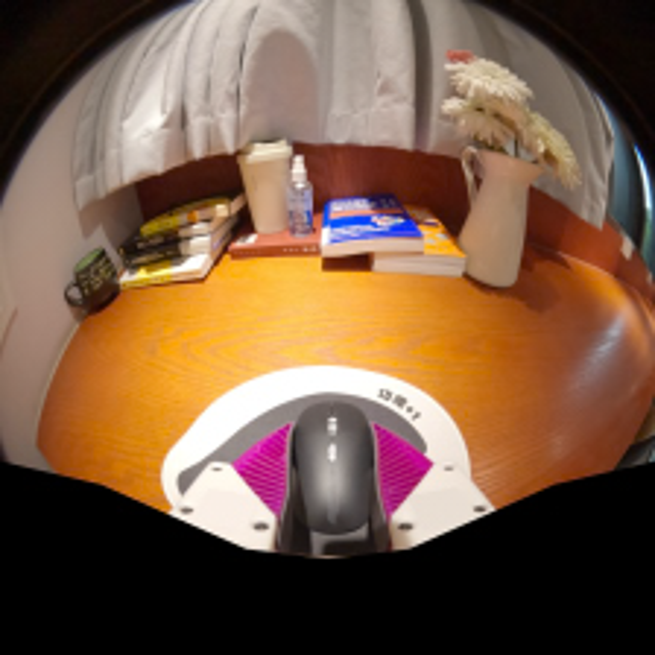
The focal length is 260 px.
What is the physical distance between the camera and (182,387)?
0.234m

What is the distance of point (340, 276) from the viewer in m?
0.364

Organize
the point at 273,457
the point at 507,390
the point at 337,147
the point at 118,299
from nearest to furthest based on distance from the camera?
the point at 273,457
the point at 507,390
the point at 118,299
the point at 337,147

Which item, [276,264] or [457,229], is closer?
[276,264]

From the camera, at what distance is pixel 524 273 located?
15.35 inches

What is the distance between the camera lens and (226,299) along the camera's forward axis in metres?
0.335

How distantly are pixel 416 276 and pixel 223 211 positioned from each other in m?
0.322

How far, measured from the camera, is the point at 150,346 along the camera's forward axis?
274 mm

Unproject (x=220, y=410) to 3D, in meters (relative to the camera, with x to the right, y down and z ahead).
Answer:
(-0.100, 0.078, 0.215)

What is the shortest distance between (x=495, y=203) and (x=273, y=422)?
0.402 m

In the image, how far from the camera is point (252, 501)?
0.073 m

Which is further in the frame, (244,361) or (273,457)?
(244,361)

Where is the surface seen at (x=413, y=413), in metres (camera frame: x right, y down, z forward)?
(0.076, 0.077, 0.210)

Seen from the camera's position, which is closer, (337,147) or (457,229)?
(337,147)

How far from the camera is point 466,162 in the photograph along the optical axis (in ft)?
1.071

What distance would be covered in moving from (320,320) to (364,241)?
12.8 cm

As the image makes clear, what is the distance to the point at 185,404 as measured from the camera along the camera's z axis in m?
0.219

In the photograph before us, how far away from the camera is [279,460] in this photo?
10.6cm

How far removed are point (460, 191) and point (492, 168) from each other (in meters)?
0.225

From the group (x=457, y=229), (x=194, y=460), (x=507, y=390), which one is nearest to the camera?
(x=194, y=460)

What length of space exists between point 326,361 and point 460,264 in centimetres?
26.2

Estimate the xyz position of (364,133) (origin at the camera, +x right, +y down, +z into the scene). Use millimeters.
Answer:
(62, -334, 343)

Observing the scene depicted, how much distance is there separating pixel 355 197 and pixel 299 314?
0.313 meters
